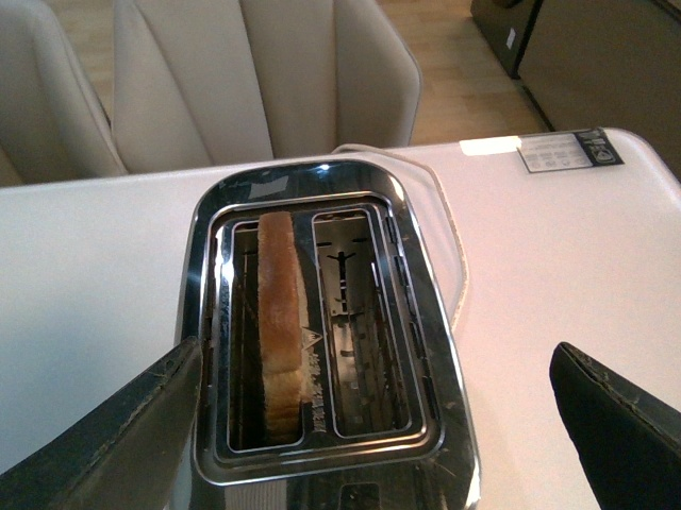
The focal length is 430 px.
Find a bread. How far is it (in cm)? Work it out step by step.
Position in the image: (279, 320)
Endpoints: (259, 327), (301, 327)
Size in the image = 301 - 259 = 42 px
Actual size: about 2.0 cm
Distance = focal length * actual size / size in the image = 430 * 2.0 / 42 = 20.5 cm
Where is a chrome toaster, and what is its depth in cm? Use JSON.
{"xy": [320, 340], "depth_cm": 23.1}
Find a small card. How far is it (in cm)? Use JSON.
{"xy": [564, 152], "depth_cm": 58.8}
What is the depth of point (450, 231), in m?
0.52
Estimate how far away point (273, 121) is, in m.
0.79
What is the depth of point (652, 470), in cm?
7.1
